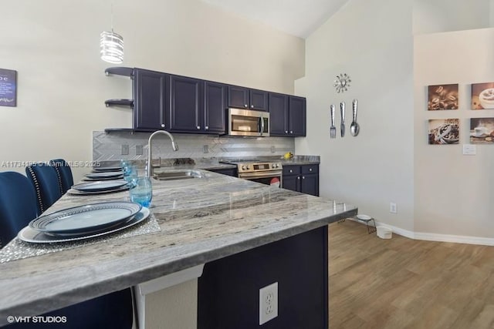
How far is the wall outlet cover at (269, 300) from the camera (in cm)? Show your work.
Endpoints: (277, 282), (260, 325)
Real size ≈ 17.9 cm
Size in pixels = √((277 - 260)² + (325 - 282)²) = 46 px
Focal length ≈ 230 px
Depth = focal length × real size / size in pixels = 230 × 17.9 / 46 = 89.5 cm
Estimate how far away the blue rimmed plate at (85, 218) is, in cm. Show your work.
Endpoints: (29, 226), (142, 206)
Real size ≈ 36.1 cm
Size in pixels = √((142 - 29)² + (226 - 206)²) = 115 px
Depth = focal length × real size / size in pixels = 230 × 36.1 / 115 = 72.2 cm
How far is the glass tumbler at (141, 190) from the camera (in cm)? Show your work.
Endpoints: (143, 176), (143, 206)
Real size ≈ 12.4 cm
Size in pixels = 206 - 176 = 30 px
Depth = focal length × real size / size in pixels = 230 × 12.4 / 30 = 95.1 cm
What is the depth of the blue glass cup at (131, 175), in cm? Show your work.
Endpoints: (130, 164), (130, 183)
Real size ≈ 14.1 cm
Size in pixels = 183 - 164 = 19 px
Depth = focal length × real size / size in pixels = 230 × 14.1 / 19 = 170.7 cm
